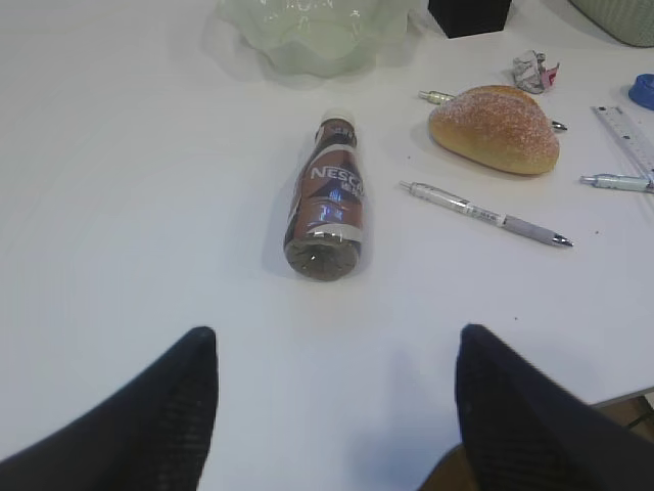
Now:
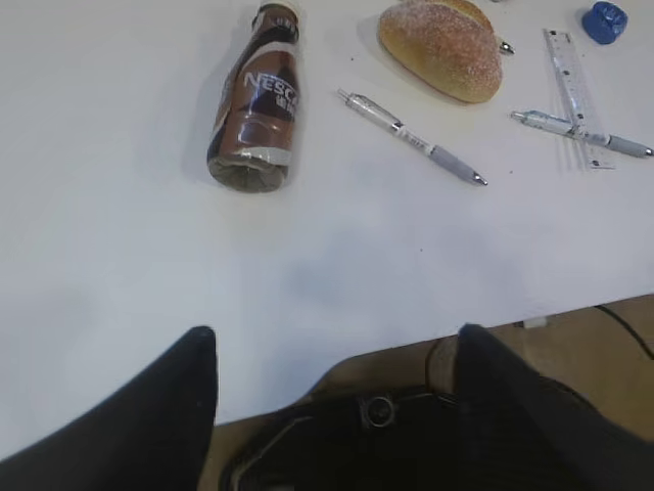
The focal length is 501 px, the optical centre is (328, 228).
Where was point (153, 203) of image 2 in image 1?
[237, 298]
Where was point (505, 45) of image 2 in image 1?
[557, 124]
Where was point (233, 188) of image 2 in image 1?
[311, 277]
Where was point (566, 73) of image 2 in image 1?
[626, 137]
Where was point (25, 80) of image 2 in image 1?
[127, 212]
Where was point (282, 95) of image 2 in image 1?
[346, 181]
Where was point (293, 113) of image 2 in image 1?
[359, 196]
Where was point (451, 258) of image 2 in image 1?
[551, 323]
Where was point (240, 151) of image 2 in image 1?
[313, 230]
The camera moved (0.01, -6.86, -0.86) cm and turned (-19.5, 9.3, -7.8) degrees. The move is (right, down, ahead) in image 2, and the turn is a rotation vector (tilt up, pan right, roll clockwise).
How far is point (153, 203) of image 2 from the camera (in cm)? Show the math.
In image 1: (237, 298)
Lens distortion: small
Corrected for the turn = (237, 298) rotated by (19.5, -9.3, 7.8) degrees = (150, 105)
Disparity in y = 105 - 203 = -98 px
Pixels from centre = 105 - 228 = -123 px
Depth = (focal length * move down - pixels from centre * move ahead) / disparity = (501 * (-6.86) - (-123) * (-0.86)) / (-98) = (-3436.86 - 105.78) / (-98) = -3542.64 / (-98) = 36.1 cm
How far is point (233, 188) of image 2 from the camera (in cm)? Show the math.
In image 1: (311, 277)
Lens distortion: small
Corrected for the turn = (311, 277) rotated by (19.5, -9.3, 7.8) degrees = (232, 95)
Disparity in y = 95 - 188 = -93 px
Pixels from centre = 95 - 228 = -133 px
Depth = (focal length * move down - pixels from centre * move ahead) / disparity = (501 * (-6.86) - (-133) * (-0.86)) / (-93) = (-3436.86 - 114.38) / (-93) = -3551.24 / (-93) = 38.2 cm
